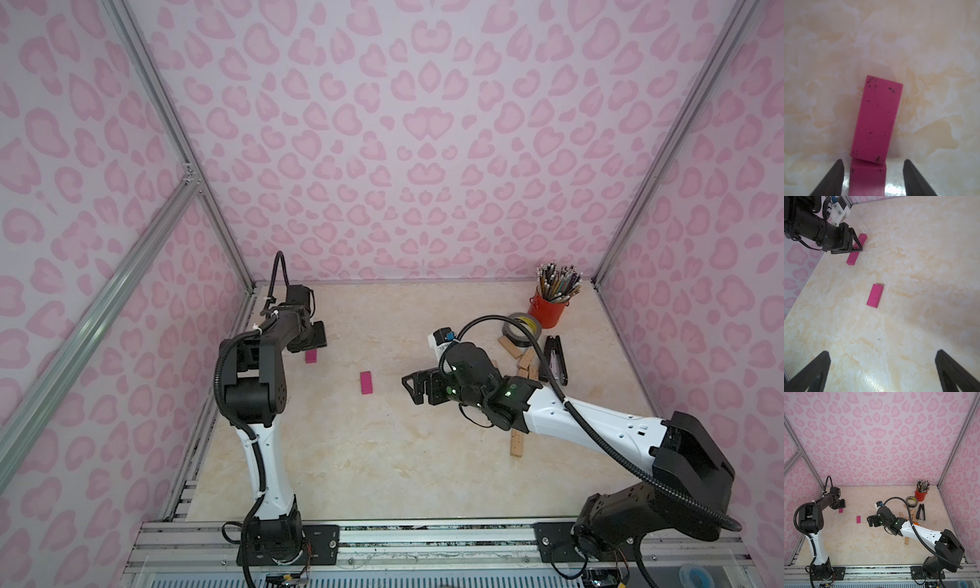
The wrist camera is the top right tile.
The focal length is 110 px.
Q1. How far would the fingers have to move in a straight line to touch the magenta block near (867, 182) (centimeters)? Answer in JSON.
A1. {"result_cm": 1.7}

